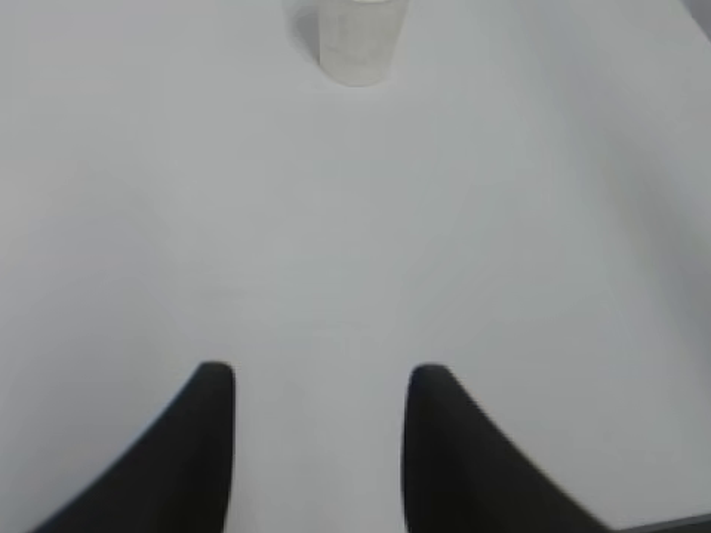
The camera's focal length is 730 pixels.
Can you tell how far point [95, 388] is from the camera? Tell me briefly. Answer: 36.1 centimeters.
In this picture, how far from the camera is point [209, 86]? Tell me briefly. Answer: Roughly 49.5 centimeters.
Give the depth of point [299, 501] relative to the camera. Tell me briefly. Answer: Roughly 34.0 centimeters from the viewpoint.
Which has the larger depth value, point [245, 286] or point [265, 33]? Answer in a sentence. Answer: Point [265, 33] is the more distant one.
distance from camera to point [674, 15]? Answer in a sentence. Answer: I'd estimate 58.7 centimeters.
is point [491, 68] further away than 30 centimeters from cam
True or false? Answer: true
